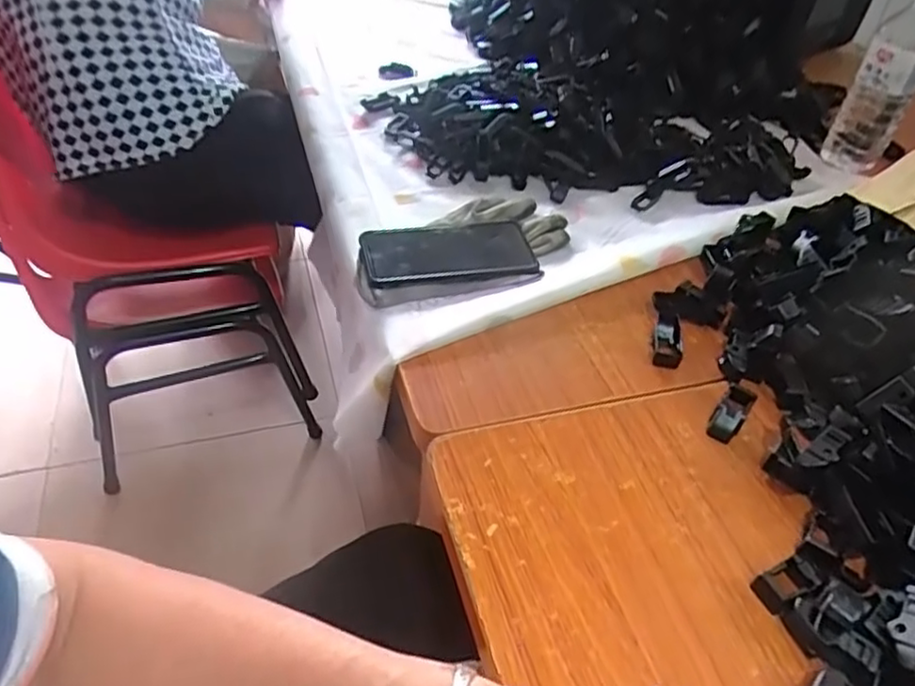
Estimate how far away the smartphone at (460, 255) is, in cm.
63.3
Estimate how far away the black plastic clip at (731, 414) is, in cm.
51.8
